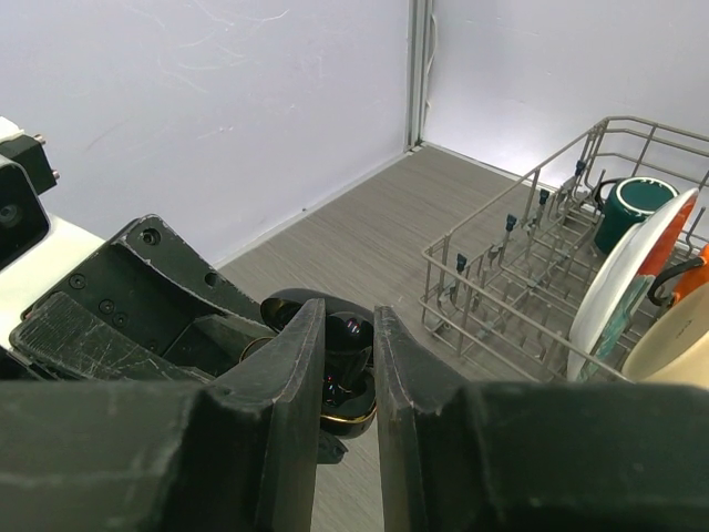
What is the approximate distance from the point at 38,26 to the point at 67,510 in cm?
58.0

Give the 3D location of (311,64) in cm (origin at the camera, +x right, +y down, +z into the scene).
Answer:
(-7.2, -32.5, 70.1)

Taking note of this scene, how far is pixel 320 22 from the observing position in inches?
26.53

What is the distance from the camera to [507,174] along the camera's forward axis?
0.817 meters

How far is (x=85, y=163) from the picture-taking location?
53.6 cm

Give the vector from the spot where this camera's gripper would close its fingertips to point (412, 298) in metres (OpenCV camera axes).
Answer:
(0.082, 0.028, 0.457)

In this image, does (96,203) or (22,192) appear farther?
(96,203)

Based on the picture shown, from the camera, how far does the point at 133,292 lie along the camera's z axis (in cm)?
18.7

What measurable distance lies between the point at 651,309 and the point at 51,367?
59.8 centimetres

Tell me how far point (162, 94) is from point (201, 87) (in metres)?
0.055

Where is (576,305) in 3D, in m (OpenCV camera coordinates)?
(0.284, 0.051, 0.555)

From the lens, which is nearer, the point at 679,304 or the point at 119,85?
the point at 679,304

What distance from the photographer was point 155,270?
7.18 inches

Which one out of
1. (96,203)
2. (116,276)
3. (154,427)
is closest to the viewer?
(154,427)

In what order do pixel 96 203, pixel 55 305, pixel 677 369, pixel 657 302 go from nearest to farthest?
pixel 55 305 → pixel 677 369 → pixel 657 302 → pixel 96 203

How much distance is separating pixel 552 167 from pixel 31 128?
774 millimetres

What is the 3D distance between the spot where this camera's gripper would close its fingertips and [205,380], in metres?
0.065

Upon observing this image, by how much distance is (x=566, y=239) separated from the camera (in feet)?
2.120

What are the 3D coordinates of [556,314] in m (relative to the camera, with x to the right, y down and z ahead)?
(0.257, 0.062, 0.552)

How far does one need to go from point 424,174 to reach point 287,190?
0.860ft

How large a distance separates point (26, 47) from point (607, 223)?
27.80 inches

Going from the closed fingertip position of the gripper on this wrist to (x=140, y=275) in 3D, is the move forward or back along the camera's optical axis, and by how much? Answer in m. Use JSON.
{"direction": "forward", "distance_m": 0.040}

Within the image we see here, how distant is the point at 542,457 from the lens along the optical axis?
0.030 m

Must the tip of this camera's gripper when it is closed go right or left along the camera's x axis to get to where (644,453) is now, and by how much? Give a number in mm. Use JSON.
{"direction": "right", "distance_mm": 23}

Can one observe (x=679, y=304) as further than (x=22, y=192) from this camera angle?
Yes

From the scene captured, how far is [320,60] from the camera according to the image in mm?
708

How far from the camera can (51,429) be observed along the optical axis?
3.1 centimetres
